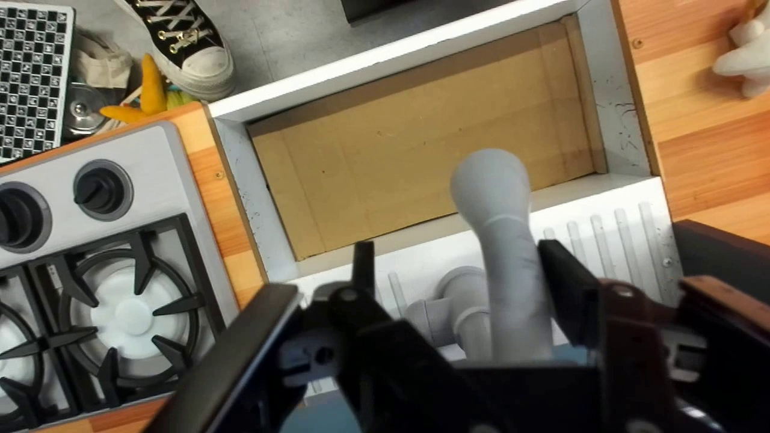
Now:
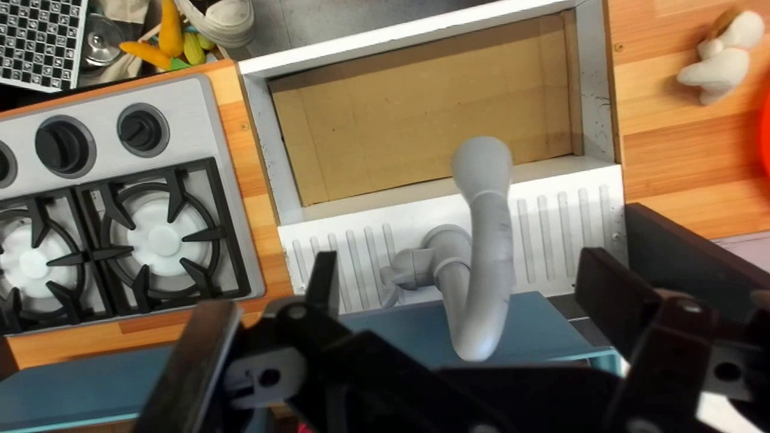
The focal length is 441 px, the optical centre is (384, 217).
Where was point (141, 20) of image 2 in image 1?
[123, 85]
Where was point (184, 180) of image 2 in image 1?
[152, 242]
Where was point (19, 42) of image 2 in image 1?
[0, 118]
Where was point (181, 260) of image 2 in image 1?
[154, 338]
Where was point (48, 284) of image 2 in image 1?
[1, 381]
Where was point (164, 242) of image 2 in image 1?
[134, 318]
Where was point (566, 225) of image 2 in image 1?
[606, 254]
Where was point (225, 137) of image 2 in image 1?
[198, 189]
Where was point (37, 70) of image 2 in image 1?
[18, 144]
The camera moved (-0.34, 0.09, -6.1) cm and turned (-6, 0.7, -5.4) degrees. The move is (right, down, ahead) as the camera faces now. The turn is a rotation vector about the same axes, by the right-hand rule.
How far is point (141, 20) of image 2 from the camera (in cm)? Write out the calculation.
Same point in image 1: (123, 85)
Lens distortion: small
With the camera's turn undone = (123, 85) rotated by (6, -0.7, 5.4) degrees = (121, 6)
Disparity in x = 121 − 141 = -20 px
Pixels from centre = 121 − 384 = -263 px
Depth = (focal length × move right − pixels from centre × move ahead) / disparity = (441 × (-0.34) − (-263) × (-6.1)) / (-20) = (-149.94 − 1604.3) / (-20) = -1754.24 / (-20) = 87.7 cm
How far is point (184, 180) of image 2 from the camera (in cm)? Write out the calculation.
Same point in image 1: (152, 242)
Lens distortion: small
With the camera's turn undone = (152, 242) rotated by (6, -0.7, 5.4) degrees = (145, 173)
Disparity in x = 145 − 184 = -39 px
Pixels from centre = 145 − 384 = -239 px
Depth = (focal length × move right − pixels from centre × move ahead) / disparity = (441 × (-0.34) − (-239) × (-6.1)) / (-39) = (-149.94 − 1457.9) / (-39) = -1607.84 / (-39) = 41.2 cm
